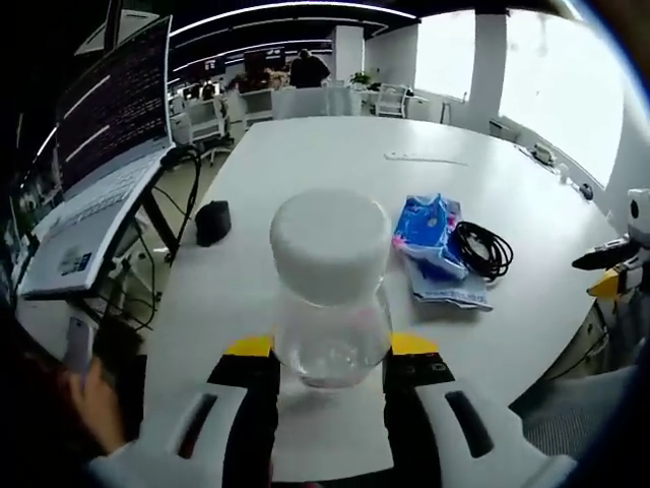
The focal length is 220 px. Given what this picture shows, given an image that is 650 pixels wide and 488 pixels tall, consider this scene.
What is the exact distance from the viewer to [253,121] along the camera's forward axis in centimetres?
226.3

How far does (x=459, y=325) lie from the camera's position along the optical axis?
19.9 centimetres

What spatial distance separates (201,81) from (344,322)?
3926mm

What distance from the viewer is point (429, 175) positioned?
46.3cm

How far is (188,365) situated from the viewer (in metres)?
0.16

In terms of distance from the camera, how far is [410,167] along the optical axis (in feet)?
1.62

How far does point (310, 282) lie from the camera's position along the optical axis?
0.06 metres

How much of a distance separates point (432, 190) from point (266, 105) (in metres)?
2.55

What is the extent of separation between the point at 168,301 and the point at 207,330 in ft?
0.27

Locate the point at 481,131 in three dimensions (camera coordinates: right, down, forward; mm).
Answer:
(2174, -1595, 2221)

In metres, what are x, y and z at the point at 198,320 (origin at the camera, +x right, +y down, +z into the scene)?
(-0.155, 0.091, 0.203)

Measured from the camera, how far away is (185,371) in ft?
0.51

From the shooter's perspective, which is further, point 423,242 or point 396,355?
point 423,242

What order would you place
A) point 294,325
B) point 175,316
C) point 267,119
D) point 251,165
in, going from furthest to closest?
1. point 267,119
2. point 251,165
3. point 175,316
4. point 294,325

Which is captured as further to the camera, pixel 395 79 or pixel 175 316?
pixel 395 79

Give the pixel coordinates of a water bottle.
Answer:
[332, 295]

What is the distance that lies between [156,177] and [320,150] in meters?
0.44

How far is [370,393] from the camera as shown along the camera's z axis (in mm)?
157
